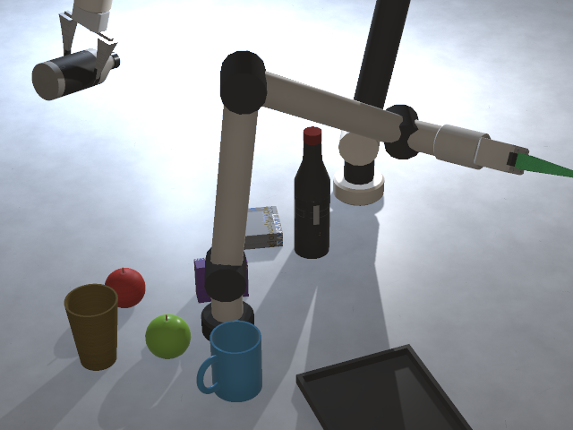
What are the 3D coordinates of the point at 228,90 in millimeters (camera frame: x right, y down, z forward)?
(-76, -164, 1499)

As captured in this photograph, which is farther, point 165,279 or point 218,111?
point 218,111

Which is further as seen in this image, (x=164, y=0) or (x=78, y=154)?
(x=164, y=0)

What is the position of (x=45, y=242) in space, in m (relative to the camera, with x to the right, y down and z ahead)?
(-0.416, 0.047, 1.969)

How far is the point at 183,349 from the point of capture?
1.698 m

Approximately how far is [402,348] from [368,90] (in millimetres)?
473

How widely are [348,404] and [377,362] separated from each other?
0.329 feet

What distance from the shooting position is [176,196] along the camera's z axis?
208.5 centimetres

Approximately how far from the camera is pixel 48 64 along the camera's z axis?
1.946 metres

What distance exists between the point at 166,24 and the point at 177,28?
0.116ft

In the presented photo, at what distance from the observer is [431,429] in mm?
1588

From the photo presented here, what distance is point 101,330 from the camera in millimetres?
1647

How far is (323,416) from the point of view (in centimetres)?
159.3

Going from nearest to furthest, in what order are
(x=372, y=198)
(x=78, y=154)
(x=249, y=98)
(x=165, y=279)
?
(x=249, y=98) → (x=165, y=279) → (x=372, y=198) → (x=78, y=154)

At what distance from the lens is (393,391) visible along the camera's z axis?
1.653 meters

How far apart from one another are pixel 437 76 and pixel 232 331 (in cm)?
102.4

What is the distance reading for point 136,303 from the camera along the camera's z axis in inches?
70.96

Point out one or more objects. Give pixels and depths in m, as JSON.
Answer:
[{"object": "cup", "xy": [94, 329], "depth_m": 1.641}, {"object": "bottle", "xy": [312, 199], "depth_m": 1.857}]
